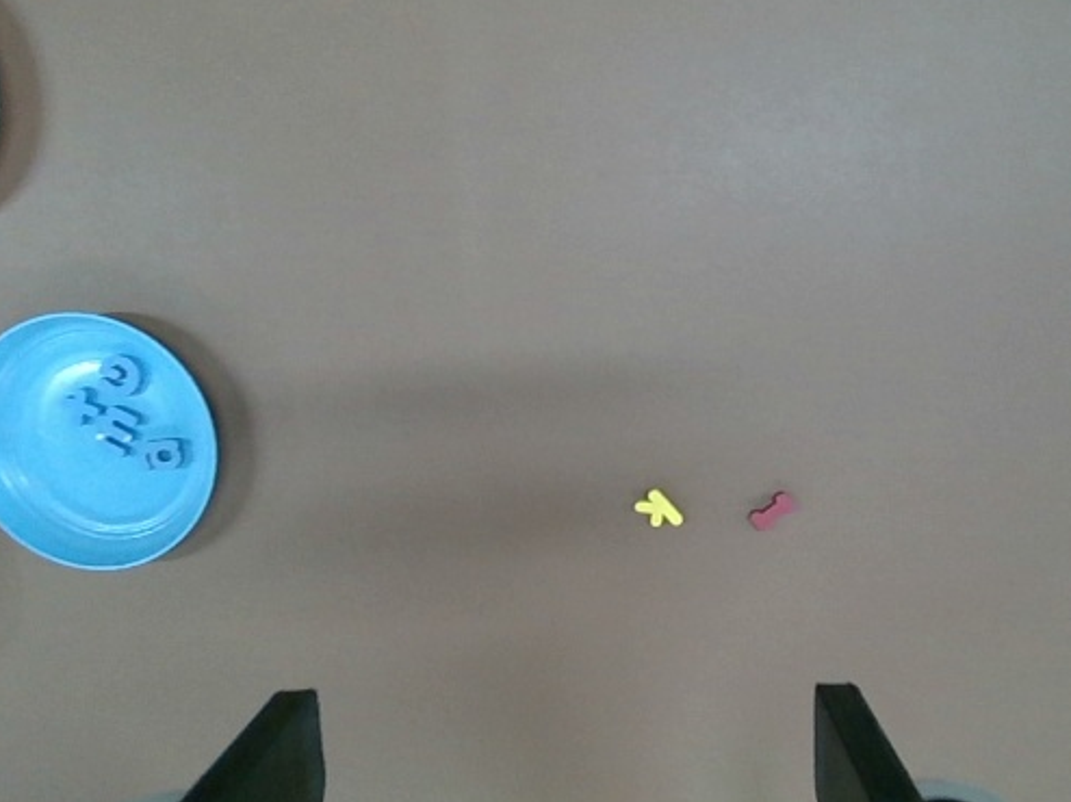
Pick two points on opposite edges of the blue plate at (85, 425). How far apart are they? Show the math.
Physical span ≈ 19.6 cm
Edge pixels: (86, 315), (86, 568)
Apparent span = 568 − 315 = 253 px
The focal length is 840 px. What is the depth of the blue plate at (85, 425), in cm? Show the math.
Depth = focal length × physical span ÷ apparent span = 840 × 19.6 ÷ 253 = 65.1 cm
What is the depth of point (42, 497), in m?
0.64
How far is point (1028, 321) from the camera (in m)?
0.60
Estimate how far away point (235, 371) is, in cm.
63.3
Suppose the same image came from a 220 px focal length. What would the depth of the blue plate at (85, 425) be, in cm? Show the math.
Depth = focal length × physical span ÷ apparent span = 220 × 19.6 ÷ 253 = 17.0 cm
